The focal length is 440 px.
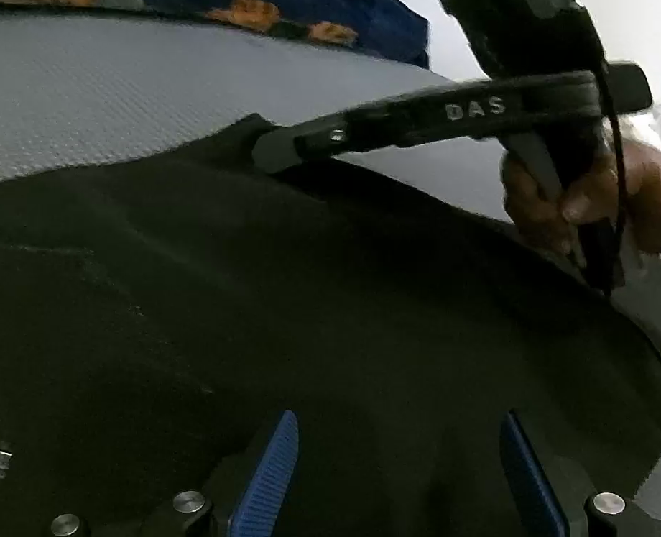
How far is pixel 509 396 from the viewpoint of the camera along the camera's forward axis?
0.18 m

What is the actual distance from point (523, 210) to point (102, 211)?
0.20 metres

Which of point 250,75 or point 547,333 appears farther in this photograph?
point 250,75

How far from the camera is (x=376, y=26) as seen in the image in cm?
45.5

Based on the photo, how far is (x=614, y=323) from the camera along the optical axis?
0.870 ft

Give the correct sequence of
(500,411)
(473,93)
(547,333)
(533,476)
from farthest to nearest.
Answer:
(547,333) → (500,411) → (473,93) → (533,476)

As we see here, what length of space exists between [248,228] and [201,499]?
12.8 centimetres

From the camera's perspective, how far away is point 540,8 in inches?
5.40

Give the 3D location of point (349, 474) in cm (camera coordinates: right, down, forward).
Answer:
(0.5, 6.5, 13.0)

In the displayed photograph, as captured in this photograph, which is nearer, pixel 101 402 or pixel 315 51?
pixel 101 402

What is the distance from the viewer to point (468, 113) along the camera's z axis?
0.14 m

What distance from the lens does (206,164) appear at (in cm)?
20.2

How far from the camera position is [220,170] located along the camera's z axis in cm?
20.2

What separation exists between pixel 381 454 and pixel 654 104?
1.25m

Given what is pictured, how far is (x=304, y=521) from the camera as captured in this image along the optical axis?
0.371ft

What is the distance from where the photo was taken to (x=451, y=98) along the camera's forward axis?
0.14 meters

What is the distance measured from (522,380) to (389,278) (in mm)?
82

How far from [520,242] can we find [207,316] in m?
0.22

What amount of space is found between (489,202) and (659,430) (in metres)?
0.22

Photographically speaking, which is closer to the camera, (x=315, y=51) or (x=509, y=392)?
(x=509, y=392)

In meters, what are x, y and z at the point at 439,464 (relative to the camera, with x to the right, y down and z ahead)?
(0.038, 0.071, 0.144)

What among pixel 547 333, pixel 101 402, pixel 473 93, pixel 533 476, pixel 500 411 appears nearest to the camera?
pixel 533 476

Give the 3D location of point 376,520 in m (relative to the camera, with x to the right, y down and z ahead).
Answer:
(0.012, 0.078, 0.121)
